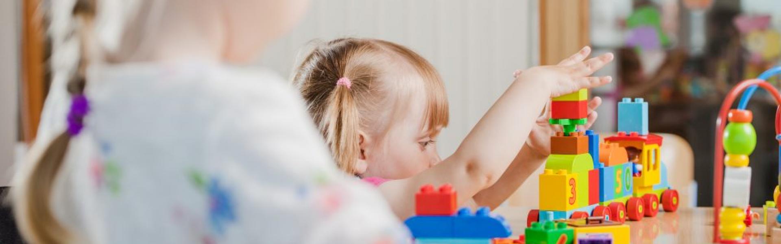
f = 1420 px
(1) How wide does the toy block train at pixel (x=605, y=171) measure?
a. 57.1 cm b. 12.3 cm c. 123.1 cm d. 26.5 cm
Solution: d. 26.5 cm
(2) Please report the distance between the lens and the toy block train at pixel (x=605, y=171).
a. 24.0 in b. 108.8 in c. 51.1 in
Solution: b. 108.8 in
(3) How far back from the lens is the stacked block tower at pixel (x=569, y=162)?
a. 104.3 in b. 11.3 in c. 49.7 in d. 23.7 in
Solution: a. 104.3 in
